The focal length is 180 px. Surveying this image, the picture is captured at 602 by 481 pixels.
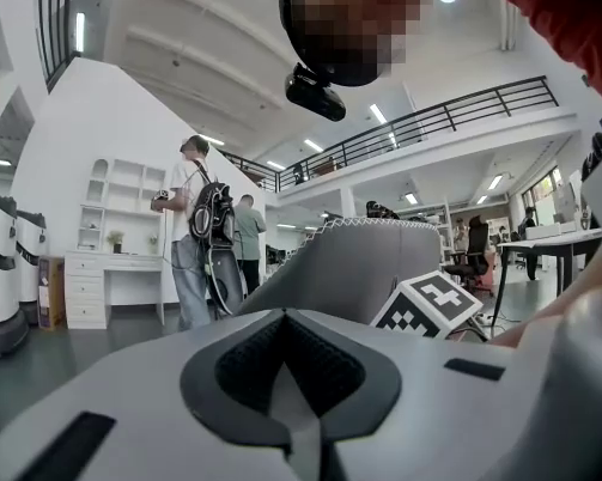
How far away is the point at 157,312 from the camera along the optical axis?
1.791 meters

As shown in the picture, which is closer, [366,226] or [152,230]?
[366,226]

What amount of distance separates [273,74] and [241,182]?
393.3 cm

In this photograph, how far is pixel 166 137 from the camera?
1.963 metres

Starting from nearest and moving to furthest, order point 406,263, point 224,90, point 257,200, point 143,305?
point 406,263 < point 143,305 < point 257,200 < point 224,90

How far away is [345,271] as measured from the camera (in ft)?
0.713

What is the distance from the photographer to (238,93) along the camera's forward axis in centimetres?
441.4

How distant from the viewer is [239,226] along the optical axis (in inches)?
86.70

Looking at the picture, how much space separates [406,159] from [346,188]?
1496 millimetres

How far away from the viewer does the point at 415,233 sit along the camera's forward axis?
0.855ft

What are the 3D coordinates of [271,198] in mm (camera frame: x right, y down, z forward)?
(-940, -1342, 5534)

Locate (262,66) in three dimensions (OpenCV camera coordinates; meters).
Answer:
(-0.974, -4.905, 3.665)

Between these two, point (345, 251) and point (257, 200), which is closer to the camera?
point (345, 251)

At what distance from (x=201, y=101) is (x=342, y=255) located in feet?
22.668

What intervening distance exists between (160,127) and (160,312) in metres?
2.566

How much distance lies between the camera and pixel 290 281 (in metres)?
0.213

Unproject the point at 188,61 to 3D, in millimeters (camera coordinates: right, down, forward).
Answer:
(-2942, -4780, 2896)

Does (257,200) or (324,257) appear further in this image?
(257,200)

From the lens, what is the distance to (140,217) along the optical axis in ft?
5.673

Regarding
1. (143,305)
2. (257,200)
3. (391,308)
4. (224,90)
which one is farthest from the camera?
(224,90)

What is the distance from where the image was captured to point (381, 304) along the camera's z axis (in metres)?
0.247

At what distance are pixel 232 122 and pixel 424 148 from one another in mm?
6336

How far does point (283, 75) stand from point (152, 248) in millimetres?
5664
